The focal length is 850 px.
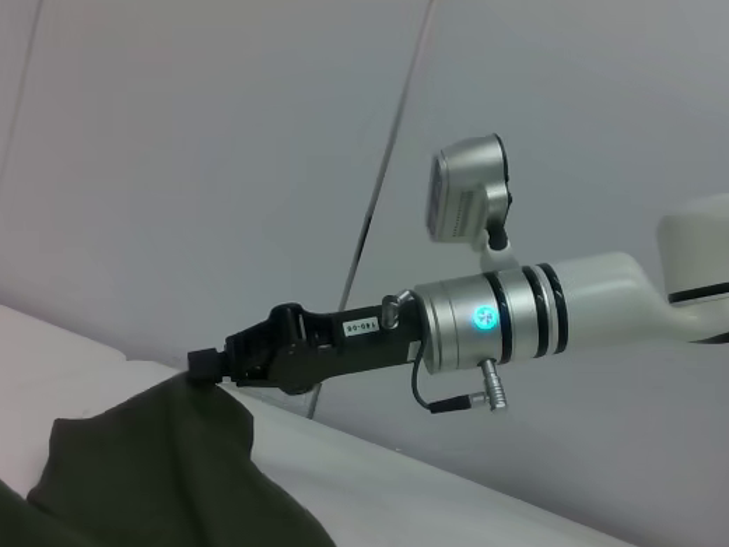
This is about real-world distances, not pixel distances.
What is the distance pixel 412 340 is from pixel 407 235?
270 mm

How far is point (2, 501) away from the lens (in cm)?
44.9

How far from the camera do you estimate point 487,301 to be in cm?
53.6

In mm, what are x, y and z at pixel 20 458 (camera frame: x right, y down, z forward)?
(-223, 120, 547)

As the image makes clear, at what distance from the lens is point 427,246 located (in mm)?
809

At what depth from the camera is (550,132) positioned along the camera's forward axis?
0.782 m

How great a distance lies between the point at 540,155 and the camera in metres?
0.785

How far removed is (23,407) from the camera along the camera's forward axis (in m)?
0.630

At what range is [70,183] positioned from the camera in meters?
0.873

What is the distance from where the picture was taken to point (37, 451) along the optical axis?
22.22 inches

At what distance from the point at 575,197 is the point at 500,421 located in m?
0.219

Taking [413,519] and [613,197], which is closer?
[413,519]

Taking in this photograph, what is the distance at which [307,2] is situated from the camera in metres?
0.816

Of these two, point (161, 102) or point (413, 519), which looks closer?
point (413, 519)

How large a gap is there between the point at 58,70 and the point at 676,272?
2.063 feet

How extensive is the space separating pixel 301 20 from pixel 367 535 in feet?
1.581

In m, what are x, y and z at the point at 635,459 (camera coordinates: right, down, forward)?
(0.246, 0.169, 0.782)

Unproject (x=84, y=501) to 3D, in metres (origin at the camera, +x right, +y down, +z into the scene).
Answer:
(-0.168, 0.137, 0.507)

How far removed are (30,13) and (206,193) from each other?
0.258 metres

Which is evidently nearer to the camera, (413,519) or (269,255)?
(413,519)

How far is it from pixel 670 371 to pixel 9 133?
2.261 feet
